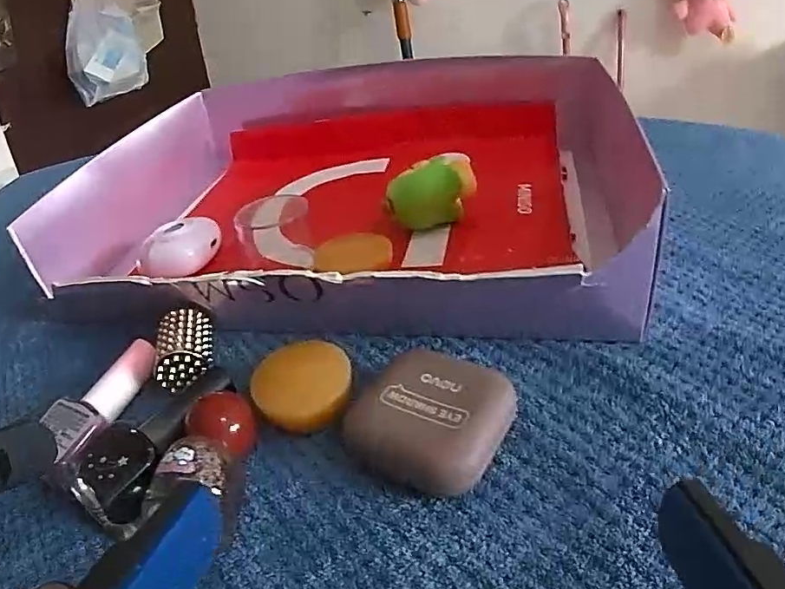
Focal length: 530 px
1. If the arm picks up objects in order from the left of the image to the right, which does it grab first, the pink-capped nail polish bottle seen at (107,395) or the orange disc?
the pink-capped nail polish bottle
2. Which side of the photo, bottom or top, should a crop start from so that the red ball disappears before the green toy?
bottom
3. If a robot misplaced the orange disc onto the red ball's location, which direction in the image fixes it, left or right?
right
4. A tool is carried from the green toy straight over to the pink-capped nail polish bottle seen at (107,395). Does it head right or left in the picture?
left
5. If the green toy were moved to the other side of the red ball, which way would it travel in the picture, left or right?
left
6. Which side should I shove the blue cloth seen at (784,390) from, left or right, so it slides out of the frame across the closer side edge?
left
